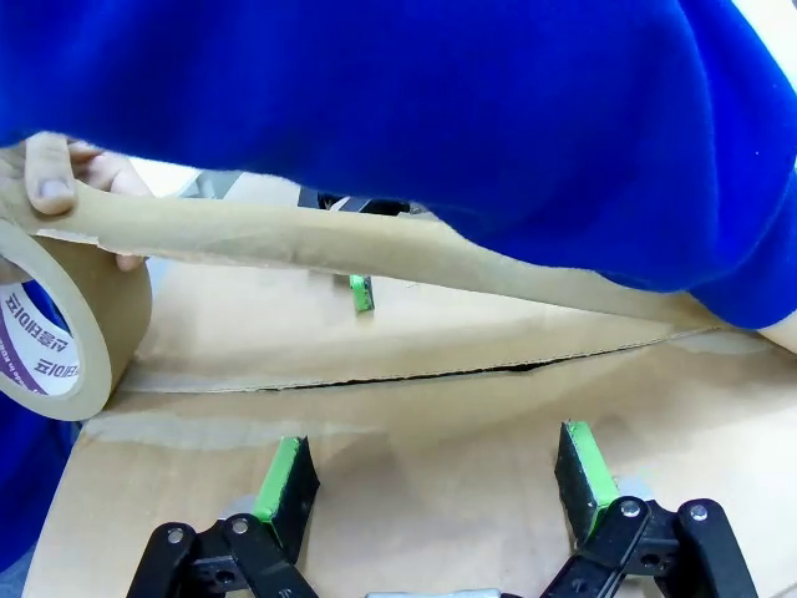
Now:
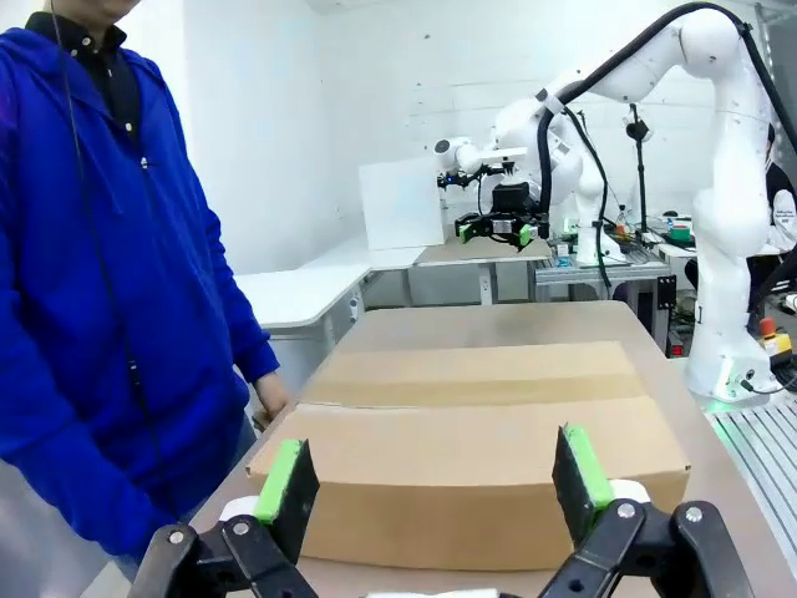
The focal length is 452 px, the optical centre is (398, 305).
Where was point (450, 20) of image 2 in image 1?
out of view
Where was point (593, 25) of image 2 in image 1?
out of view
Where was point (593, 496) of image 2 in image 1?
on the gripper
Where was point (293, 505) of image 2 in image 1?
on the gripper
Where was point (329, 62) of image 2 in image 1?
out of view
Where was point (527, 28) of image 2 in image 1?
out of view
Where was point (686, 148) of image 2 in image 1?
out of view
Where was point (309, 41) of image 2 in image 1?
out of view
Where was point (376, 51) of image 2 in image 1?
out of view
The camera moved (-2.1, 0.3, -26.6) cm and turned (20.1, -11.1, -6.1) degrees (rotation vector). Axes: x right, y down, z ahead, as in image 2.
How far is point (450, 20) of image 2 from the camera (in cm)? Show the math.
Same point in image 1: out of view, so can't triangulate
Depth by eye ≈ 264.7 cm
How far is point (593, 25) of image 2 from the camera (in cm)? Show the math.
Same point in image 1: out of view, so can't triangulate
Depth by eye ≈ 246.3 cm
